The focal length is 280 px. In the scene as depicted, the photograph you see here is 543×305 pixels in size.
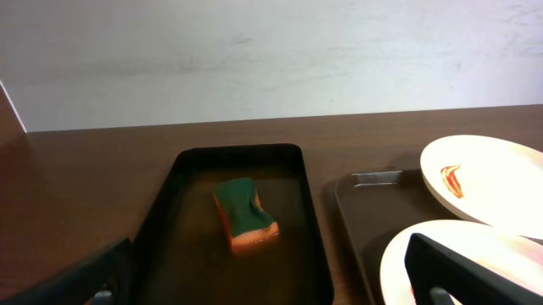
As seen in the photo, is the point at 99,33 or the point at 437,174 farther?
the point at 99,33

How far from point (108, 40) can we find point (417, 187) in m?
0.606

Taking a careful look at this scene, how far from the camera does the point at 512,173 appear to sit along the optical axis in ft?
1.255

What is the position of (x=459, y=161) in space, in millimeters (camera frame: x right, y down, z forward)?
(276, 12, 404)

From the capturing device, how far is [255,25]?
52.5cm

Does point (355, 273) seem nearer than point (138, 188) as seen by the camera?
Yes

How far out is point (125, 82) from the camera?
22.58 inches

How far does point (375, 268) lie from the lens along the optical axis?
28.0 cm

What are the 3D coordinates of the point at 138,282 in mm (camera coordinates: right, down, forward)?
(-134, 129, 272)

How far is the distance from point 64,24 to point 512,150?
786 mm

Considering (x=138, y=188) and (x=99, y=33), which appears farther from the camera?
(x=99, y=33)

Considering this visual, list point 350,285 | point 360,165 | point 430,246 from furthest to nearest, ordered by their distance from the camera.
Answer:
point 360,165, point 350,285, point 430,246

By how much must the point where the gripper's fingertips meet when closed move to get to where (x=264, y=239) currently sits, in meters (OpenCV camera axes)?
(-0.009, 0.066, 0.223)

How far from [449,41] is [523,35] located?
0.146 m

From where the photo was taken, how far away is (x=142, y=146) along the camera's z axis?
1.773ft

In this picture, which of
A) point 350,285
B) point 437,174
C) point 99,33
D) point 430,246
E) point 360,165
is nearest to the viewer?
point 430,246

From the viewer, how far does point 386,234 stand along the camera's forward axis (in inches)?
12.53

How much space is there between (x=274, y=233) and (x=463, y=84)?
55.7cm

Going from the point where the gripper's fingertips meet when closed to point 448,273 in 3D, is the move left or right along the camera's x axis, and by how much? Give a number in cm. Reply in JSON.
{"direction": "right", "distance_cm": 4.8}

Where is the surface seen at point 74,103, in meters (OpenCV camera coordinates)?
(-0.433, -0.108, 0.595)

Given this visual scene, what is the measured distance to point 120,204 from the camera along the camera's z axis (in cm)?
39.0

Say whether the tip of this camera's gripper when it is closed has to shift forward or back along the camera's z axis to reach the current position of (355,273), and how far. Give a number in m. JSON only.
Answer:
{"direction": "forward", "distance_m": 0.182}

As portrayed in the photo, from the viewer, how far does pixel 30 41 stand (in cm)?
52.6

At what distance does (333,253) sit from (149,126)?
0.500 metres

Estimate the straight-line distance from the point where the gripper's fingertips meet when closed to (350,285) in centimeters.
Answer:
20.9

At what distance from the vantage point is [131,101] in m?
0.595

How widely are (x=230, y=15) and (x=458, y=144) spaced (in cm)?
45.0
